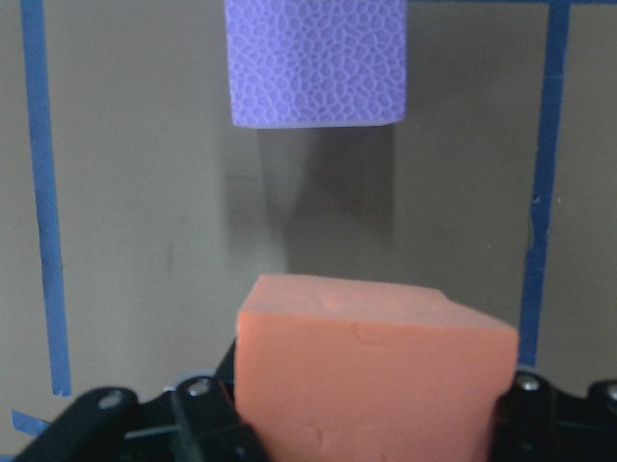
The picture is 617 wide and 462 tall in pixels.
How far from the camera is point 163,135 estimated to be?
0.212 metres

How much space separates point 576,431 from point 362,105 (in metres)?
0.108

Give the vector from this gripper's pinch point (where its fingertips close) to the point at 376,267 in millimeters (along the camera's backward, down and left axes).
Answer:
(-64, -20, -18)

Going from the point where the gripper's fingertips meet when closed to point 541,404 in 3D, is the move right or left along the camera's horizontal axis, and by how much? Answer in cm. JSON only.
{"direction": "right", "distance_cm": 3.8}

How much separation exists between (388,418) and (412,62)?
0.166 meters

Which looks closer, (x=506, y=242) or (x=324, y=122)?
(x=324, y=122)

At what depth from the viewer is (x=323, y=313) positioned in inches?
3.81

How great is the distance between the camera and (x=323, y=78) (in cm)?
14.7

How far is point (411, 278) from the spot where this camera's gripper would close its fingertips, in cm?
7.6

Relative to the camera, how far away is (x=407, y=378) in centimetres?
9.2

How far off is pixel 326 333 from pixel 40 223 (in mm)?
187

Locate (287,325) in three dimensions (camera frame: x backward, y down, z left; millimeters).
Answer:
(-92, 20, 6)

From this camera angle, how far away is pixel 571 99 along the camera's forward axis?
0.211 metres

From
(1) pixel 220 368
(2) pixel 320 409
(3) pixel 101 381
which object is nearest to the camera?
(2) pixel 320 409

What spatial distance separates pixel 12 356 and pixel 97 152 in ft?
0.380

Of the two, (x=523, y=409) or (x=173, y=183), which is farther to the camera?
(x=173, y=183)

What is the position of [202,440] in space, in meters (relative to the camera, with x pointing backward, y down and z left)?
(-0.091, 0.043, 0.023)

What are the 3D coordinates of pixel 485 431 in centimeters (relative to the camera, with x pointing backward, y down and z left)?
(-8.2, 3.7, -3.1)

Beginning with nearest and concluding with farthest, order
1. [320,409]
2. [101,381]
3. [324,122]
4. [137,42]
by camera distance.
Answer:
[320,409]
[324,122]
[137,42]
[101,381]

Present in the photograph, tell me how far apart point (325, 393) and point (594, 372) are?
0.674ft

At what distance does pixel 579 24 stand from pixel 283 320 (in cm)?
20.4

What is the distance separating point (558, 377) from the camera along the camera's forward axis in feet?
0.767

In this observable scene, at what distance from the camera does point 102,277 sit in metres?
0.223

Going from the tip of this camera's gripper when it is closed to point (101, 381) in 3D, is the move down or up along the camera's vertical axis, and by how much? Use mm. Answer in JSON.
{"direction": "down", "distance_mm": 40}

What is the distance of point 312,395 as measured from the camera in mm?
92

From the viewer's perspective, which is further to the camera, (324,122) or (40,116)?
(40,116)

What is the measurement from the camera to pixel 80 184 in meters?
0.216
